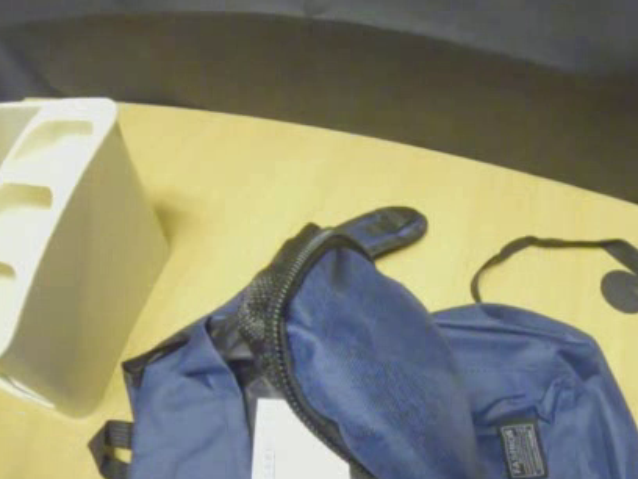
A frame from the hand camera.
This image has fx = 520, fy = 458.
pixel (397,260) vs pixel (610,54) depth delta (millimetres): 124
pixel (107,388) depth (millimetres): 444
camera distance difference pixel (28,276) vs pixel (263,349) (millimetres): 209
range to pixel (393,226) (millimetres): 523
pixel (433,417) depth value (millimetres): 120
